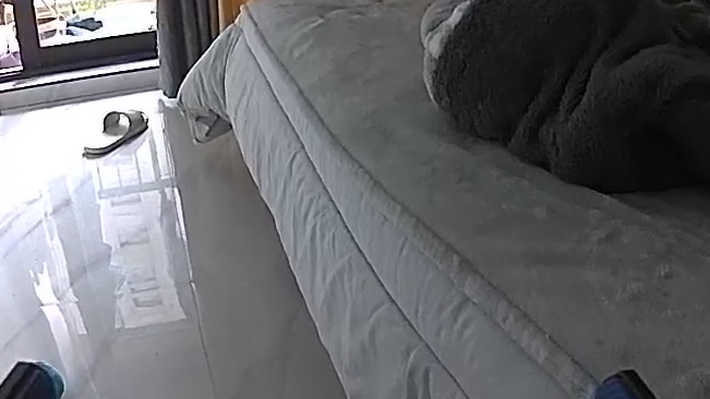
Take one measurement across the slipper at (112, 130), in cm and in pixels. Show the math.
Actual size ≈ 19.9 cm
Edge pixels: (83, 147), (143, 113)
Size in the image = √((143 - 83)² + (147 - 113)²) = 69 px
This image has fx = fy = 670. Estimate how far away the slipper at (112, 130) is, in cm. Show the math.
Distance = focal length × actual size / size in the image = 670 × 19.9 / 69 = 193.2 cm
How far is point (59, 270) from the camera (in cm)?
125.3
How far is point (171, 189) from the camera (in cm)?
155.1
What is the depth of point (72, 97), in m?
2.176
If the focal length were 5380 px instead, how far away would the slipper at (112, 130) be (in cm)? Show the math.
Distance = focal length × actual size / size in the image = 5380 × 19.9 / 69 = 1551.6 cm
